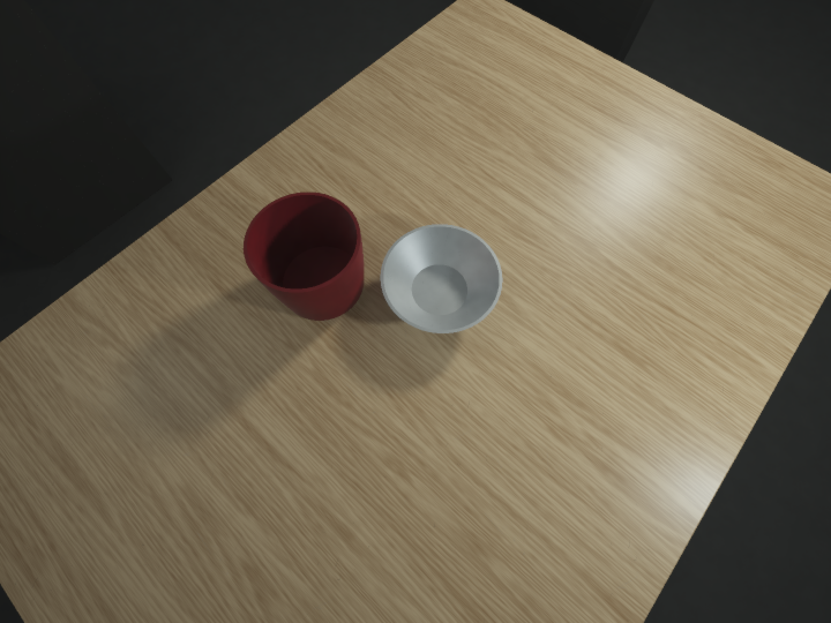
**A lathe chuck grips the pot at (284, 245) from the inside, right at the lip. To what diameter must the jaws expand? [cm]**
12.7 cm

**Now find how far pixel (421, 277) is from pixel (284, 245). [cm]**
19.3 cm

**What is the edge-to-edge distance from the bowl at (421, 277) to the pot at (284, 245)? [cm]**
2.3 cm

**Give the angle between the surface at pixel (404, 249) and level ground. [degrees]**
50°

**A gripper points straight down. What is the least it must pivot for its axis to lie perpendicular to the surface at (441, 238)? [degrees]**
49°

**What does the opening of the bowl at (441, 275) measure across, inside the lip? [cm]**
15.0 cm

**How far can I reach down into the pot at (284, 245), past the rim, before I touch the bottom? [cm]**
10.7 cm

